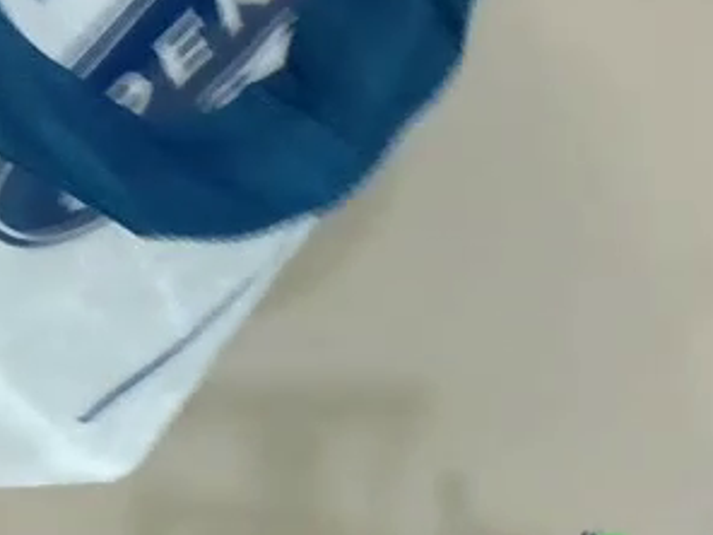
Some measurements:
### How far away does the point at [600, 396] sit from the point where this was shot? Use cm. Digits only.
29.3

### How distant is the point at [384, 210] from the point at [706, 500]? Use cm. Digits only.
15.4

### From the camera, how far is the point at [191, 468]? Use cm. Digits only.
26.9

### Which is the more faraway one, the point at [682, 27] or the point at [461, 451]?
point at [682, 27]

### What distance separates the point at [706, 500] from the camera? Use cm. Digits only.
28.9

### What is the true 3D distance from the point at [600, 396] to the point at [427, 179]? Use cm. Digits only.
9.6

